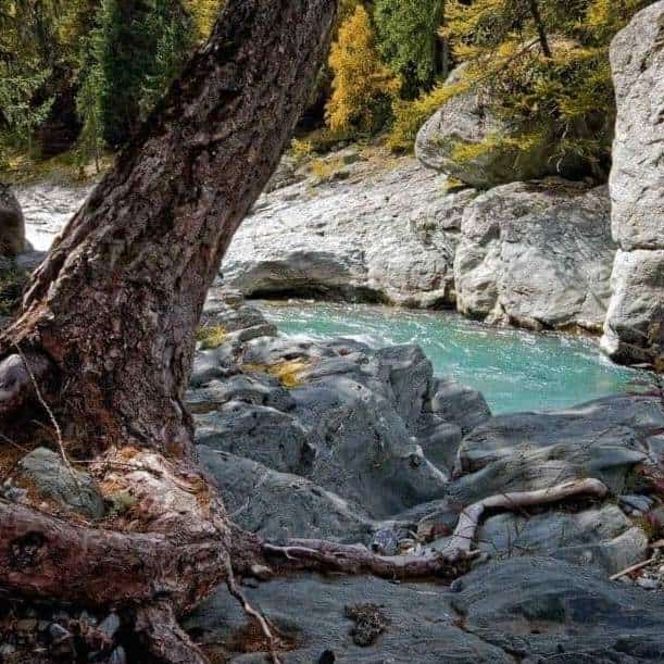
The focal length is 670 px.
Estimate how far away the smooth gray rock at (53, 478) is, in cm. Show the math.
Endpoints: (3, 482), (105, 508)
Real size ≈ 36.6 cm
Apparent size = √((105 − 3)² + (508 − 482)²) = 105 px
Distance from the camera = focal length × real size ÷ apparent size = 670 × 36.6 ÷ 105 = 233.5 cm
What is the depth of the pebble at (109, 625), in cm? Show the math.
Endpoints: (110, 611), (110, 643)
Real size ≈ 9.4 cm
Apparent size = 643 − 611 = 32 px
Distance from the camera = focal length × real size ÷ apparent size = 670 × 9.4 ÷ 32 = 196.8 cm
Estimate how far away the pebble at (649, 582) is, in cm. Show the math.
Endpoints: (635, 582), (661, 584)
Real size ≈ 13.0 cm
Apparent size = √((661 − 635)² + (584 − 582)²) = 26 px
Distance from the camera = focal length × real size ÷ apparent size = 670 × 13.0 ÷ 26 = 335.0 cm
